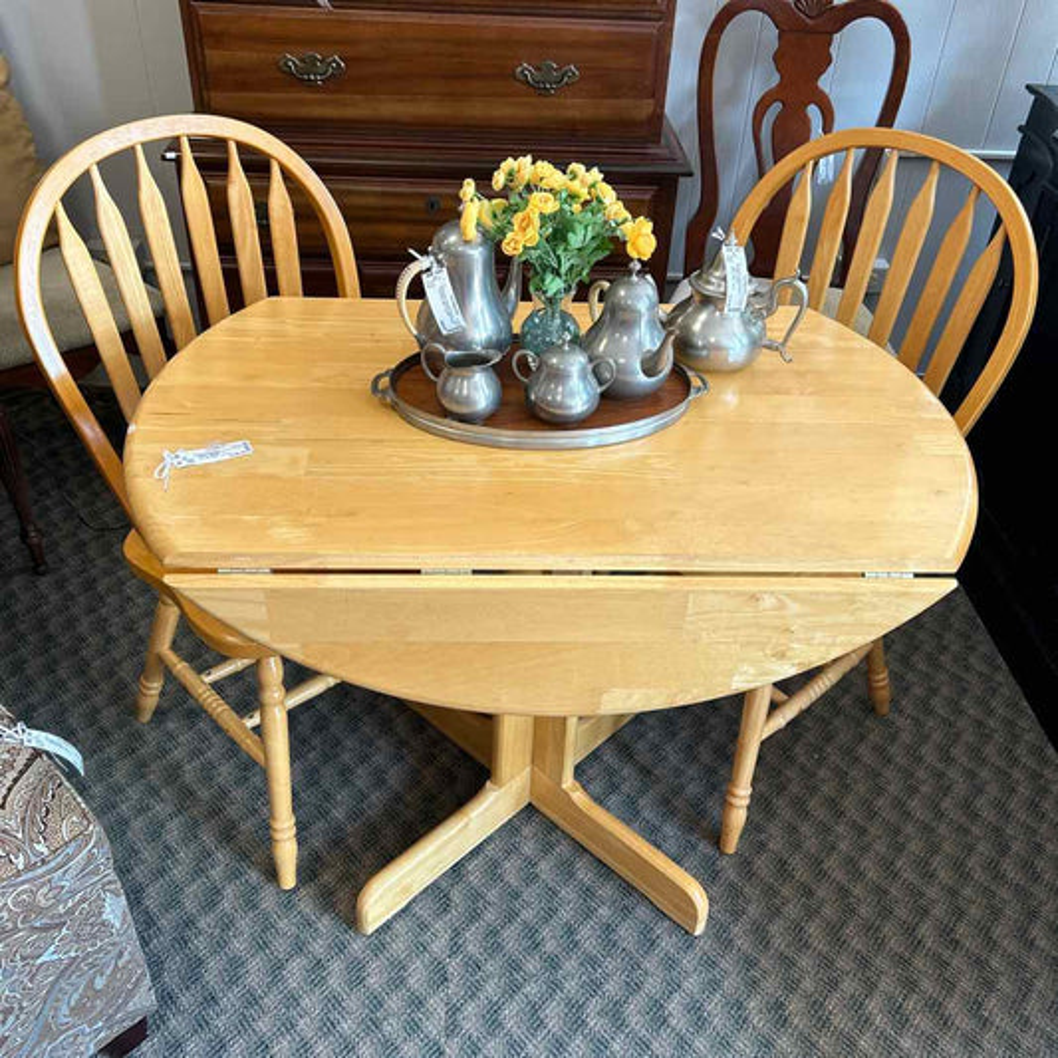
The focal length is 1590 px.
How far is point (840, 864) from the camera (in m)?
2.374
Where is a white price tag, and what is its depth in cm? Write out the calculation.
Location: (199, 457)
Edge pixels: (155, 469), (251, 445)
Apparent size = √((251 - 155)² + (469 - 445)²) = 99 px
Actual size ≈ 12.4 cm
Distance from the camera = focal length · actual size / apparent size = 1590 · 12.4 / 99 = 199.2 cm
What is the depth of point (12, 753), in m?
1.945
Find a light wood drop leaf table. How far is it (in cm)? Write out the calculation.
Location: (548, 548)
Edge pixels: (137, 525), (953, 566)
Apparent size = √((953 - 137)² + (566 - 525)²) = 817 px
Actual size ≈ 100.0 cm
Distance from the camera = focal length · actual size / apparent size = 1590 · 100.0 / 817 = 194.6 cm
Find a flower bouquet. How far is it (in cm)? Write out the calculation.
Location: (552, 233)
Edge pixels: (511, 159), (578, 336)
Apparent size = √((578 - 511)² + (336 - 159)²) = 189 px
Actual size ≈ 24.1 cm
Distance from the camera = focal length · actual size / apparent size = 1590 · 24.1 / 189 = 202.7 cm
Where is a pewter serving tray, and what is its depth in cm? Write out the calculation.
Location: (530, 427)
Edge pixels: (372, 392), (681, 415)
Apparent size = √((681 - 372)² + (415 - 392)²) = 310 px
Actual size ≈ 41.1 cm
Distance from the camera = focal length · actual size / apparent size = 1590 · 41.1 / 310 = 210.8 cm
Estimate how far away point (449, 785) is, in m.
2.486
